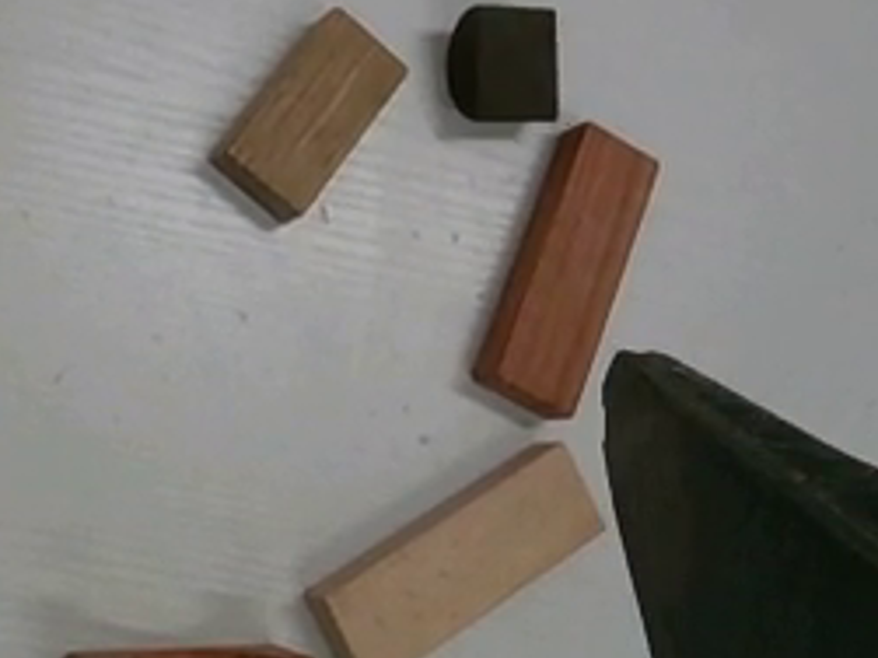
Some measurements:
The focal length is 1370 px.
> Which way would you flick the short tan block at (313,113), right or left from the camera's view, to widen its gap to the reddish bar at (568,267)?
left
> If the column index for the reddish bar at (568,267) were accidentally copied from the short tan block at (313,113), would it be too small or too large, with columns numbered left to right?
too small
